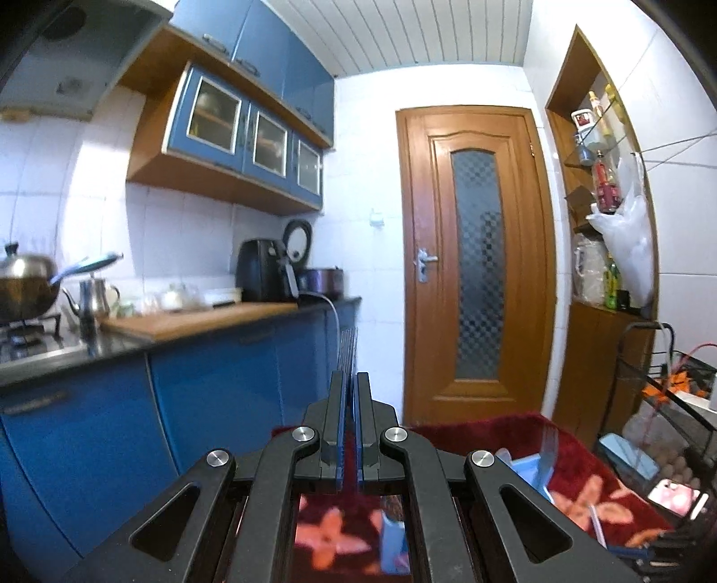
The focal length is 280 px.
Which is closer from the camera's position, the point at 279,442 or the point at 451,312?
the point at 279,442

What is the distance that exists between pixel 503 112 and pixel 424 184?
2.384 ft

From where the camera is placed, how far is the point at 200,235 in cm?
111.3

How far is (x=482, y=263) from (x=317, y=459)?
4.819 ft

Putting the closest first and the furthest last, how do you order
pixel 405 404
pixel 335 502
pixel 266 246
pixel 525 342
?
pixel 335 502 < pixel 266 246 < pixel 525 342 < pixel 405 404

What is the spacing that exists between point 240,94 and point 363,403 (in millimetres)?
1279

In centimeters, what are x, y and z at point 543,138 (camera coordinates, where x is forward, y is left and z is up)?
(110.0, -111.2, 97.9)

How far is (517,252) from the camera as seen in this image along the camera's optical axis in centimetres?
126.2

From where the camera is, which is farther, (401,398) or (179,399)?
(401,398)

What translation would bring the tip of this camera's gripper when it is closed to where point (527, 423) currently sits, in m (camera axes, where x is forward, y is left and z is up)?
(0.338, -0.373, -0.213)

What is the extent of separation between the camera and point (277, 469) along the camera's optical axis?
63 mm

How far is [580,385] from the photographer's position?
2.862 feet

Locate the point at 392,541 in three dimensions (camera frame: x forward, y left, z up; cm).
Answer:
(18.4, -3.6, -21.5)

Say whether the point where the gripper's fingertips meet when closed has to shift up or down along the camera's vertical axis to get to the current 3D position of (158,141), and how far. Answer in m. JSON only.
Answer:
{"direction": "up", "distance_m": 0.564}

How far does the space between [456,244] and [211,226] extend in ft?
4.08

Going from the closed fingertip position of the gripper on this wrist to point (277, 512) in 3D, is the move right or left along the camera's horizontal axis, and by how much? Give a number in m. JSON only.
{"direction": "left", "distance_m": 0.016}

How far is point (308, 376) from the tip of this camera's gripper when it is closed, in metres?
1.02

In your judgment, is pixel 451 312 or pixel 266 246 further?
pixel 451 312

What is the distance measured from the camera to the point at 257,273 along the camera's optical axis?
1.12 meters

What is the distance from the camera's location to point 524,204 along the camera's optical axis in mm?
1210

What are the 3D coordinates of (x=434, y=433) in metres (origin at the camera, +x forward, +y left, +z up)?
(0.488, -0.162, -0.250)

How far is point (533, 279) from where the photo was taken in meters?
1.25

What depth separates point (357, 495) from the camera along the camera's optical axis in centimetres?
32.9

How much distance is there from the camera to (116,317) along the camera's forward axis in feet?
2.24

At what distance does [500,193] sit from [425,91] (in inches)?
32.22

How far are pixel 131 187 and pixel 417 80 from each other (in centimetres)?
172.0

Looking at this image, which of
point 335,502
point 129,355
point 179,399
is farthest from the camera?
point 179,399
